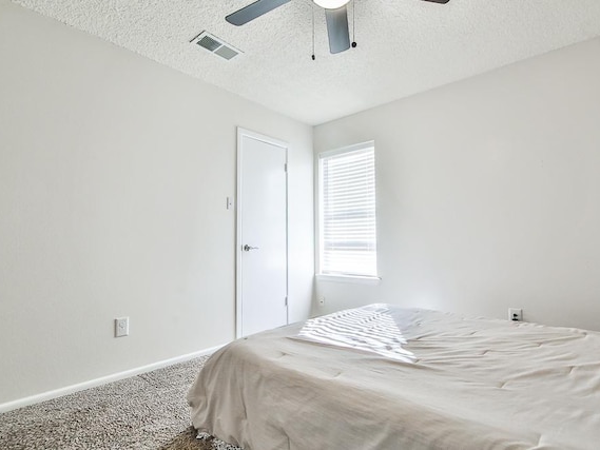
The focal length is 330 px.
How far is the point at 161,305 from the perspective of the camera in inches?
108

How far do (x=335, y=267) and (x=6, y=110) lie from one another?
10.6 feet

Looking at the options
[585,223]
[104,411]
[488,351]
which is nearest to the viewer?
[488,351]

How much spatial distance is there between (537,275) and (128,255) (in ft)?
10.6

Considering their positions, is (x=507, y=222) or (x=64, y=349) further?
(x=507, y=222)

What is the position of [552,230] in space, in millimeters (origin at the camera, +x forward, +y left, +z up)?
(2521, -1968, -41)

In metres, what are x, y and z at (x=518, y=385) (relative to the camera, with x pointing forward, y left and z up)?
(1.09, -0.74, -0.54)

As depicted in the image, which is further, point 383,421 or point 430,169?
point 430,169

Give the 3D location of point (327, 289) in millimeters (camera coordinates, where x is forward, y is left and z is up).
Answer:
(4033, -339, -792)

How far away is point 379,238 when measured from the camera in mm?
3564

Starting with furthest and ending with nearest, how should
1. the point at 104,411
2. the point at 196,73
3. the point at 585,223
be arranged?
1. the point at 196,73
2. the point at 585,223
3. the point at 104,411

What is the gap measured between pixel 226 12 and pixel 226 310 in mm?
2456

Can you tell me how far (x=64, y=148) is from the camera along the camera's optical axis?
7.48 feet

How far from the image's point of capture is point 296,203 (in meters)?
3.98

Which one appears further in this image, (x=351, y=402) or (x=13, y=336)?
(x=13, y=336)

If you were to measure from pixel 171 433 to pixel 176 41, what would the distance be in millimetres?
2592

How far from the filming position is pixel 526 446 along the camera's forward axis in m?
0.77

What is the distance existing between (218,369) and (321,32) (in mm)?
2270

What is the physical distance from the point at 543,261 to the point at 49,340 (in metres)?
3.61

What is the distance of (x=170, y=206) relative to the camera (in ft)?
9.26

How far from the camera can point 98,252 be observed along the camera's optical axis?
2.40m

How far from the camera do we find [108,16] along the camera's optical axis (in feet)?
7.27

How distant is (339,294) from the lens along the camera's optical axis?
12.8 ft
